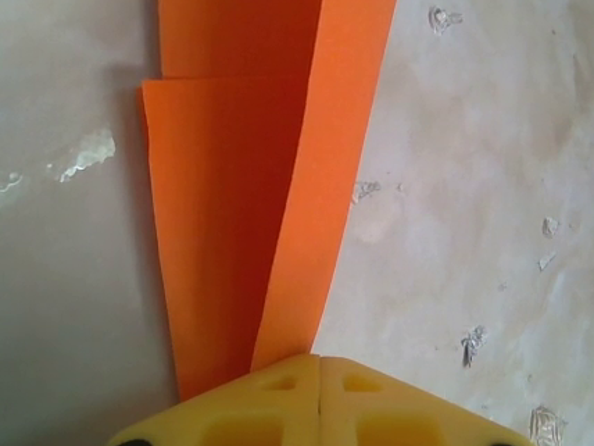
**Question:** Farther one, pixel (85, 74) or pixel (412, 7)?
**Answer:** pixel (412, 7)

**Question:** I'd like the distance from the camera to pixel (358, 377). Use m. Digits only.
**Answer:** 0.084

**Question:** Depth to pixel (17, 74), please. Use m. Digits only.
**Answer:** 0.072

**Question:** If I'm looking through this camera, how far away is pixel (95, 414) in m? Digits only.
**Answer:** 0.078

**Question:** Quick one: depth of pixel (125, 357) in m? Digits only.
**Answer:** 0.081

